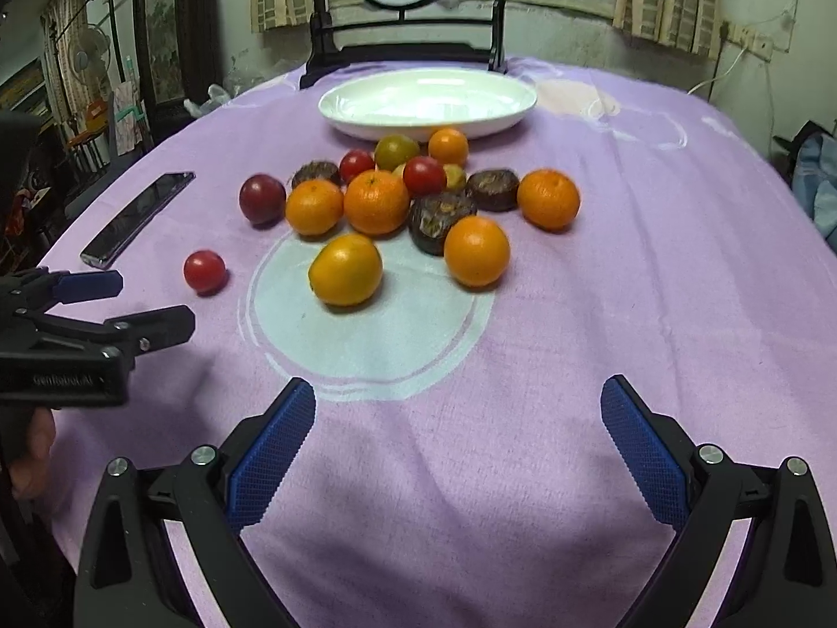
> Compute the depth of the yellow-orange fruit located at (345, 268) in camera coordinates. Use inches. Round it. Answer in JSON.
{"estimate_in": 7}
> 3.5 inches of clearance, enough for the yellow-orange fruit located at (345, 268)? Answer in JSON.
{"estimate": true}
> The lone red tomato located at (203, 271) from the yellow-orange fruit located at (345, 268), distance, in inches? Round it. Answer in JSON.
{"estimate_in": 4}
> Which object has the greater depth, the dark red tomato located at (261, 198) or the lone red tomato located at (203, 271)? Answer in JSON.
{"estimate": "dark red tomato"}
